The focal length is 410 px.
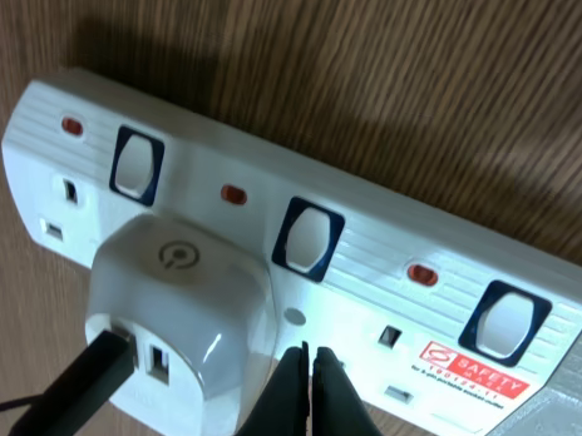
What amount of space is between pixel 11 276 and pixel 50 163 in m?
0.13

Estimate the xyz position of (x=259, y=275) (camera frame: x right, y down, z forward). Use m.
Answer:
(-0.009, 0.016, 0.112)

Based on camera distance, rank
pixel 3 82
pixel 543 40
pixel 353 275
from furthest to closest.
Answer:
pixel 3 82
pixel 353 275
pixel 543 40

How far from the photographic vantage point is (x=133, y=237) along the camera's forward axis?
0.11m

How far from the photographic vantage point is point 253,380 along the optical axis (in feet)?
0.37

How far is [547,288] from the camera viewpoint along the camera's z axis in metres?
0.10

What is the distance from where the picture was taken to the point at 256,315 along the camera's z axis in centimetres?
10.5

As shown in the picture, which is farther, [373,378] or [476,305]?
[373,378]

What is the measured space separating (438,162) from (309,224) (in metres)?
0.04

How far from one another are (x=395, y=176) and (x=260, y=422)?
0.257 ft

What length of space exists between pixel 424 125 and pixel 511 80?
23 millimetres

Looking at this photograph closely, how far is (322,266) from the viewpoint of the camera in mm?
112

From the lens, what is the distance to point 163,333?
93mm

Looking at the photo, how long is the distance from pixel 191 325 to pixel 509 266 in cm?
8.0

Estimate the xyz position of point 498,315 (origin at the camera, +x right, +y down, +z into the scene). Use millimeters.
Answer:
(53, 25, 101)

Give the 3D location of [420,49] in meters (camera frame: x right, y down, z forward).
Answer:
(0.032, -0.041, 0.098)

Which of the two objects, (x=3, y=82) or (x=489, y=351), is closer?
(x=489, y=351)

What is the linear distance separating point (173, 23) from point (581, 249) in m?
0.13

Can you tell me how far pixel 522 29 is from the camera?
87 millimetres

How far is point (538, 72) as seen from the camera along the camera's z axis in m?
0.09

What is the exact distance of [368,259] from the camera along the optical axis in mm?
108

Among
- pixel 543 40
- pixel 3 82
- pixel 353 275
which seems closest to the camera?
pixel 543 40

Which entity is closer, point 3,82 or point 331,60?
point 331,60
